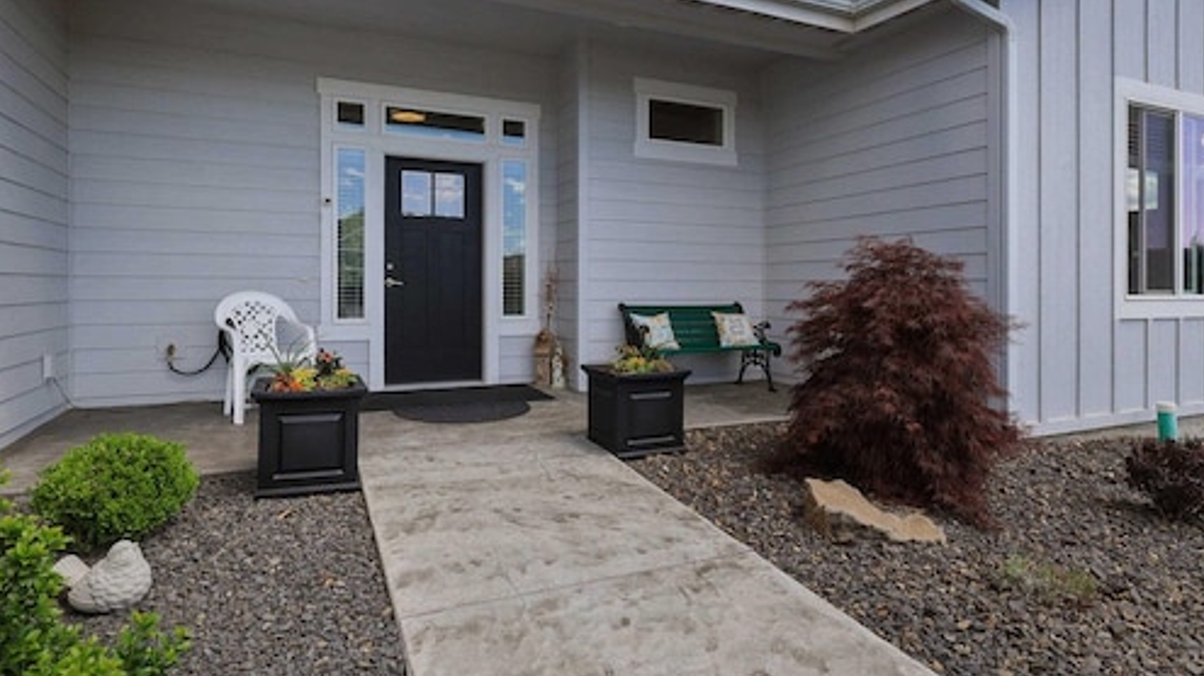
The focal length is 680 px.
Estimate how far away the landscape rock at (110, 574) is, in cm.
214.1
